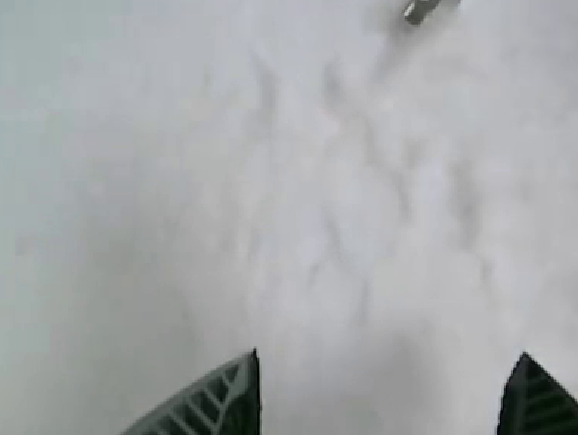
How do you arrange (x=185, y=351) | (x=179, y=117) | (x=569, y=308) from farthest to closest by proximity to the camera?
(x=179, y=117), (x=185, y=351), (x=569, y=308)

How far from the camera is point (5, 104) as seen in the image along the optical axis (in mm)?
203

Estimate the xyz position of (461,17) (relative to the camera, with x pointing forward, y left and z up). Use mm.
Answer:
(167, -42, 49)

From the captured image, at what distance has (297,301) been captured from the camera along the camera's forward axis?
0.16 m

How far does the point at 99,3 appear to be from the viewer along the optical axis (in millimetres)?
203

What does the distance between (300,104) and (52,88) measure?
77 millimetres

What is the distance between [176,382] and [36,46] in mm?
113

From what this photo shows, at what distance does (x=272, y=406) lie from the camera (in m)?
0.15

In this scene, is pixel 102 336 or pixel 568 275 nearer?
pixel 568 275

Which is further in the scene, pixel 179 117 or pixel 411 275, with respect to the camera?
pixel 179 117

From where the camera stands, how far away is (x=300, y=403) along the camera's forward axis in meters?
0.15

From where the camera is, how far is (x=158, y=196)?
0.18 meters

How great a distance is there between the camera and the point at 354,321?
0.500 feet

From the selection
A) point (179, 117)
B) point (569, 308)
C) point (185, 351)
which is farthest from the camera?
point (179, 117)

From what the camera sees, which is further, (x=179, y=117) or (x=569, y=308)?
(x=179, y=117)

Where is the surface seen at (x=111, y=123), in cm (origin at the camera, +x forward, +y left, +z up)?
(18.9, 5.0, 2.6)

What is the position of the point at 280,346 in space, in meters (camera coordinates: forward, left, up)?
(0.156, 0.002, -0.030)

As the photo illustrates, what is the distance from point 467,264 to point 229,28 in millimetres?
91

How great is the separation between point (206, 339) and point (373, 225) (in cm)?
4.9

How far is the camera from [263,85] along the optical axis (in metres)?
0.18

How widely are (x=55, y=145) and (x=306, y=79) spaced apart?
75 mm

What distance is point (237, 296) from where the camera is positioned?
0.16 metres

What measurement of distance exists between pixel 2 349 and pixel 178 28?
0.329 ft
